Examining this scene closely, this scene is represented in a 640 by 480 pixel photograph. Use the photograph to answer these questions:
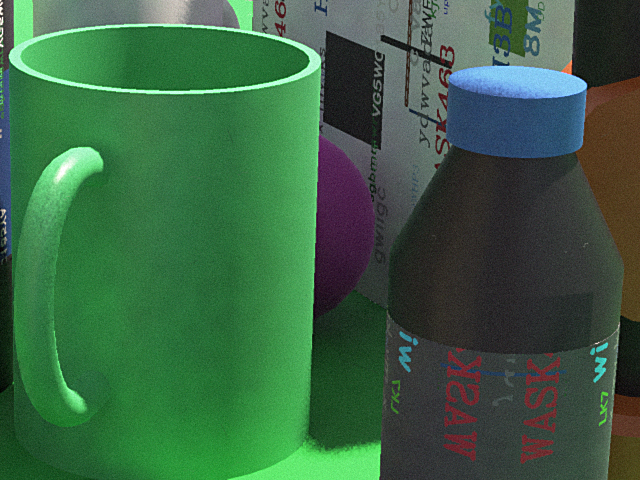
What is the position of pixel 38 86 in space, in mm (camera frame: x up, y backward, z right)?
(40, -531, -73)

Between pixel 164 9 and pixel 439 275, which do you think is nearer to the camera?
pixel 439 275

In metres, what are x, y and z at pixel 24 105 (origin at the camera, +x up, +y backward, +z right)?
(0.036, -0.538, -0.078)

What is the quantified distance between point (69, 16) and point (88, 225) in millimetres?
163

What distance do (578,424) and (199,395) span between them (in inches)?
5.26

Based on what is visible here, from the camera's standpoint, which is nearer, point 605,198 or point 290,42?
point 605,198

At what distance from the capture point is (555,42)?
58.2 cm

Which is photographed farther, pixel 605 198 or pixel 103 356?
pixel 103 356

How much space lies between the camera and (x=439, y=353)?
0.44 meters

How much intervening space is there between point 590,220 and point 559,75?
34 millimetres

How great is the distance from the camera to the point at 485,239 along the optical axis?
43.3cm

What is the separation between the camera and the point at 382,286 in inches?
27.10

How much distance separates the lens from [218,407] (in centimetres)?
54.8

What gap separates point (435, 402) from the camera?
443 mm

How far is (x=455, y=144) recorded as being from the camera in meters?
0.44

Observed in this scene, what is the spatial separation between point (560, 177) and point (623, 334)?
10.0cm

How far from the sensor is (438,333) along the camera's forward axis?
1.439 ft
